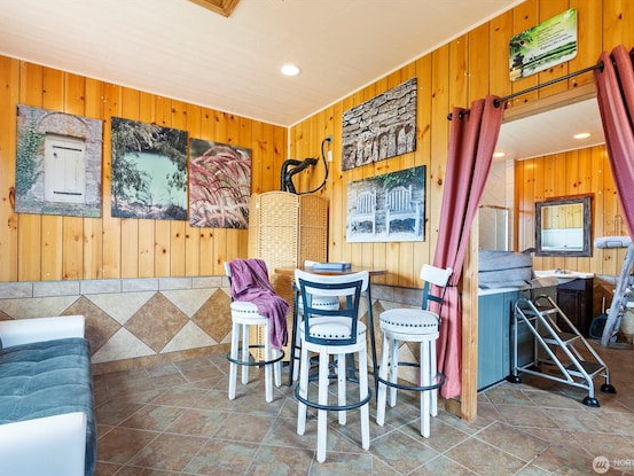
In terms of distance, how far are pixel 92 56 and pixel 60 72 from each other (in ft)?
1.55

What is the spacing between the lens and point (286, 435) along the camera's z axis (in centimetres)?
211

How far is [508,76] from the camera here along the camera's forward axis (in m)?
2.18

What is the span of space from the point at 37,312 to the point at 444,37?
3.94 metres

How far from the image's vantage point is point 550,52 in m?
1.99

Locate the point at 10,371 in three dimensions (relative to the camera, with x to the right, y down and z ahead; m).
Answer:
(-1.73, 0.75, 1.88)

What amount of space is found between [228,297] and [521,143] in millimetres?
4039

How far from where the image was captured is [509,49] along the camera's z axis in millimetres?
2167

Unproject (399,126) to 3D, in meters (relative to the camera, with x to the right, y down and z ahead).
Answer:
(0.69, -0.94, 2.87)

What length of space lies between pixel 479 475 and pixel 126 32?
358cm

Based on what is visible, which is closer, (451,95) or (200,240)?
(451,95)

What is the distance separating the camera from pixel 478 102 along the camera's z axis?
225cm

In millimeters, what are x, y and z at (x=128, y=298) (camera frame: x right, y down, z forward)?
(-1832, 592, 3254)

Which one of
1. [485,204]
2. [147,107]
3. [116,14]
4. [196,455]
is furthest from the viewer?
[485,204]

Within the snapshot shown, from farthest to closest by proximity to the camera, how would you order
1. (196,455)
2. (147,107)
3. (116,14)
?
(147,107), (116,14), (196,455)

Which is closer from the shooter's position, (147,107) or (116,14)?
(116,14)

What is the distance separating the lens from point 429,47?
262 centimetres

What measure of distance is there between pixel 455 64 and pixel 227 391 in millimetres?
3051

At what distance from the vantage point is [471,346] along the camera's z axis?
2.32 meters

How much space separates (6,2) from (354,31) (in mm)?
2278

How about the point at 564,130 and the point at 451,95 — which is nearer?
the point at 451,95

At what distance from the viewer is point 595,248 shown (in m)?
4.56

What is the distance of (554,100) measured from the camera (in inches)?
77.4
